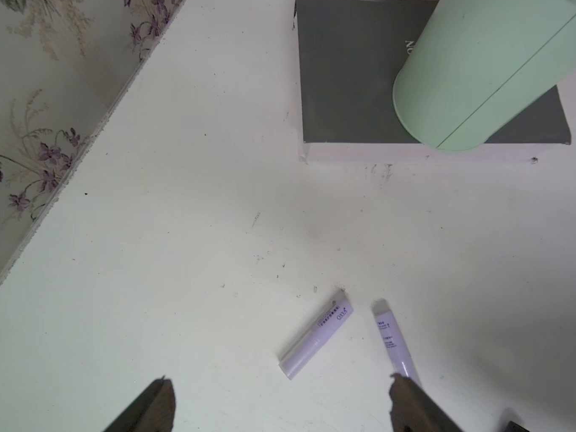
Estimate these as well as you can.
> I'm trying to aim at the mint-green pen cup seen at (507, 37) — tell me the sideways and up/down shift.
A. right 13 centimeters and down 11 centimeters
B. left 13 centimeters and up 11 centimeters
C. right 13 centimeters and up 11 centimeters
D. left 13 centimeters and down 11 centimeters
C.
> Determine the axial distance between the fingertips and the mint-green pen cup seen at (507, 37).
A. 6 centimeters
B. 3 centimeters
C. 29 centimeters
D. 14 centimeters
D.
